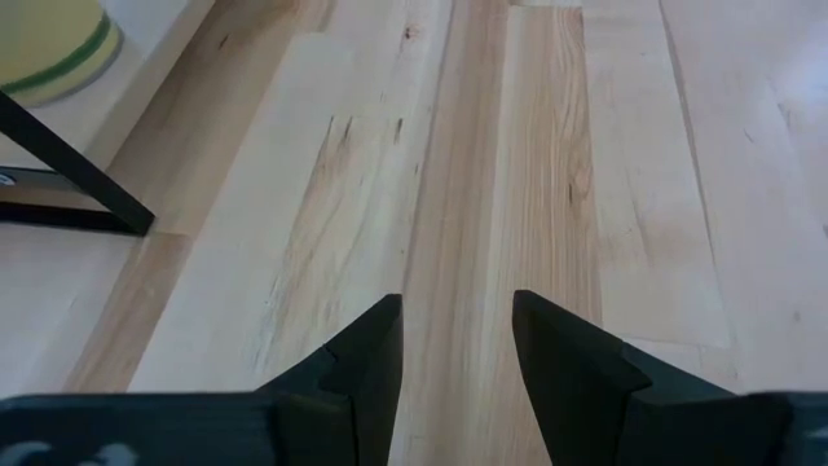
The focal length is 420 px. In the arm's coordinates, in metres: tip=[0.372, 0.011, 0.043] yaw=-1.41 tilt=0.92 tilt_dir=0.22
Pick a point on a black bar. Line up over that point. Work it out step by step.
Black bar: pixel (78, 175)
Where the gripper would land: (457, 366)
Error right in the image ≈ -0.141 m
Error up in the image ≈ 0.061 m
Image right, in the arm's axes = (cos(yaw), sin(yaw)) = (cos(-1.41), sin(-1.41)) = (0.160, -0.987)
Image up, in the arm's axes = (-sin(yaw), cos(yaw)) = (0.987, 0.160)
Move = error right × image right + error up × image up = -0.141 × (0.160, -0.987) + 0.061 × (0.987, 0.160) = (0.038, 0.149) m
Target = tip + move = (0.372, 0.011) + (0.038, 0.149) = (0.410, 0.160) m
Distance to move = √(0.038² + 0.149²) = 0.154 m
Lined up already (within 0.02 m)? 0.154 ≥ 0.02, so no
